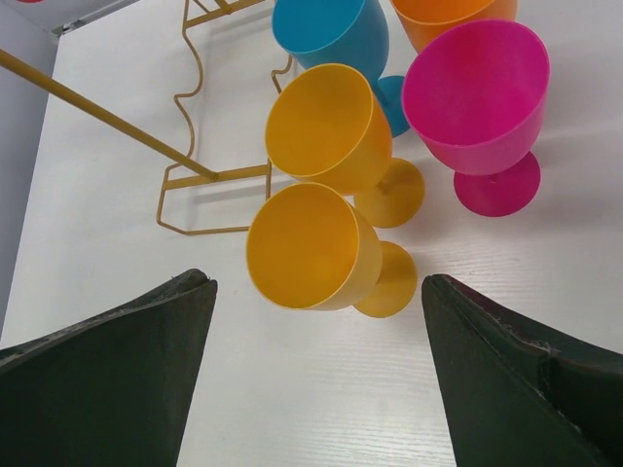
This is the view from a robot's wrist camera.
Input: Suppose the gripper picks items starting from the bottom of the frame and working up. Which of the blue cup at (311, 26) or the yellow cup at (322, 267) does it pick first?
1) the yellow cup 2) the blue cup
Output: 1)
Input: If the blue cup at (311, 26) drifted to the left in the image, would it gain clearance from the pink cup at (477, 77)?
1) yes 2) no
Output: 1)
Input: If I crop a thin strip at a time from the right side, which of the blue cup at (311, 26) or the pink cup at (477, 77) stays in the picture longer?
1) the blue cup 2) the pink cup
Output: 1)
Input: In top-left-origin pixel coordinates, would checking whether the y of the blue cup at (311, 26) is below the y of the yellow cup at (322, 267) numerically return true?
1) no 2) yes
Output: 2)
